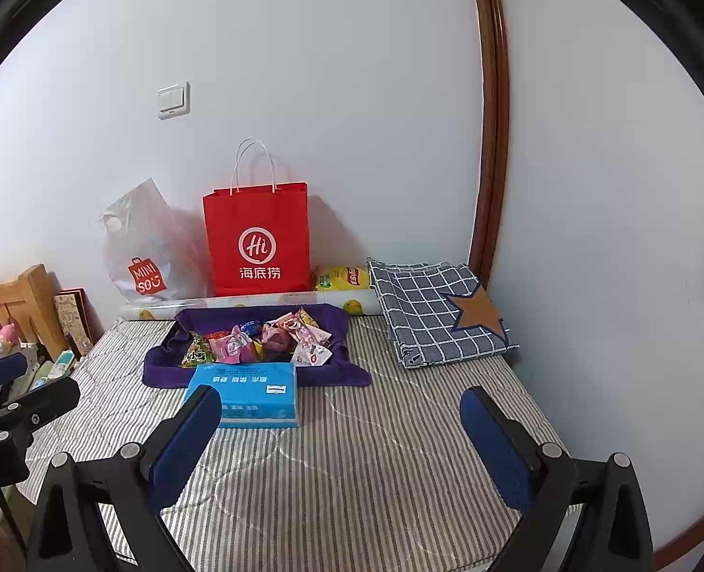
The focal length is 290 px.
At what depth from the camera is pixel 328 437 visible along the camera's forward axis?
1.164 feet

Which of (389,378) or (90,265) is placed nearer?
(389,378)

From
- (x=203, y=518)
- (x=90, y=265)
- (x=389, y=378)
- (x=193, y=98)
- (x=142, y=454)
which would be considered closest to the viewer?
(x=142, y=454)

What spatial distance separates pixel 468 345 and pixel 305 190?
441mm

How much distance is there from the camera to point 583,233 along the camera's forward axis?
408 mm

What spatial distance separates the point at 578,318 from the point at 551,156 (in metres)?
0.331

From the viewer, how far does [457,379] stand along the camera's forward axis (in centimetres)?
46.8

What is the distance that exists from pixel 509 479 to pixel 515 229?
70.1 cm

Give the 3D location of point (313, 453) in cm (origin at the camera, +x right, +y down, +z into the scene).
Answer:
(-4.8, 21.4, 32.8)

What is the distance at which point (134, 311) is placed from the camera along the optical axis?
558mm

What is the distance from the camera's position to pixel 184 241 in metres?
0.604

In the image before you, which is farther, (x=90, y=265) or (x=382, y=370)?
(x=90, y=265)

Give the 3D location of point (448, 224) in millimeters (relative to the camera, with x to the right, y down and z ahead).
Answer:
(262, -168, 754)

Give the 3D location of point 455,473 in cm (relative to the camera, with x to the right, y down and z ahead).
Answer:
(13.6, 23.7, 30.1)

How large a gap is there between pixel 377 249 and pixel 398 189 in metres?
0.169

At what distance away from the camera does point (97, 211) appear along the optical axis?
1.911ft

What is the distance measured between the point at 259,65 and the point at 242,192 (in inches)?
12.96

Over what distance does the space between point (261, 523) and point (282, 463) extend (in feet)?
0.291

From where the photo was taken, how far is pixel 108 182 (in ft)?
1.830

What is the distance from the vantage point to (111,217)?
453 mm

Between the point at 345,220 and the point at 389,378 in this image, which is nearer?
the point at 389,378

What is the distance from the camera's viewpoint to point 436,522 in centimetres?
23.9

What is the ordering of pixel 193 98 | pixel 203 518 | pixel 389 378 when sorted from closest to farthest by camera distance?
pixel 203 518 → pixel 389 378 → pixel 193 98
